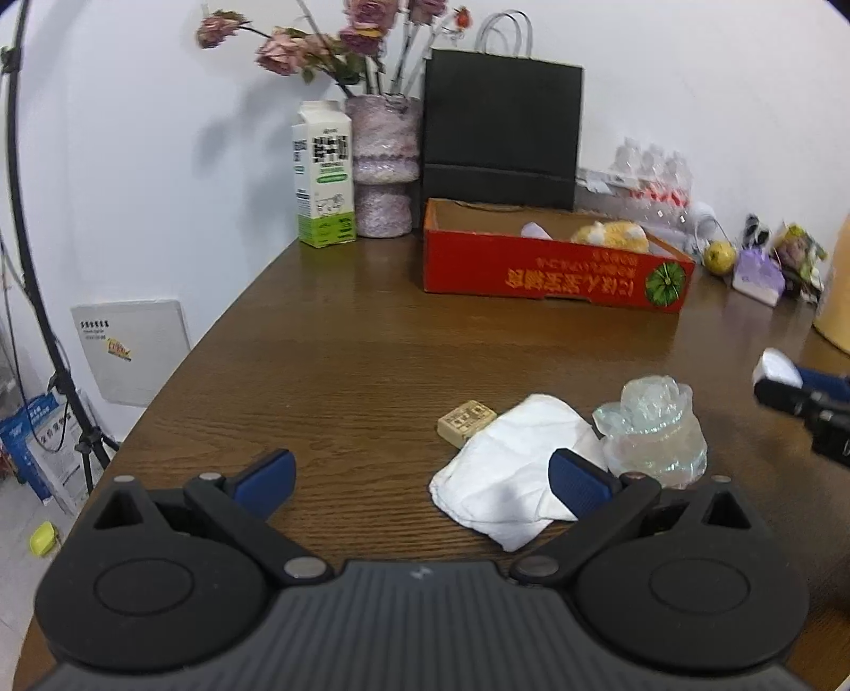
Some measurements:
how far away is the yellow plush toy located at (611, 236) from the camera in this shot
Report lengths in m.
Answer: 0.428 metres
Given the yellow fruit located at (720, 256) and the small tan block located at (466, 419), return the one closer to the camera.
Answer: the small tan block
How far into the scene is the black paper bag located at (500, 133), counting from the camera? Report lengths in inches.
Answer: 21.8 inches
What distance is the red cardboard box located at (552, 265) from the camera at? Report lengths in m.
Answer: 0.405 metres
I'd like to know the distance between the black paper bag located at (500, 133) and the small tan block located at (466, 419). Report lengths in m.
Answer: 0.515 metres
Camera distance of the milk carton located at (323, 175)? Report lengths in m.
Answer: 0.540 metres
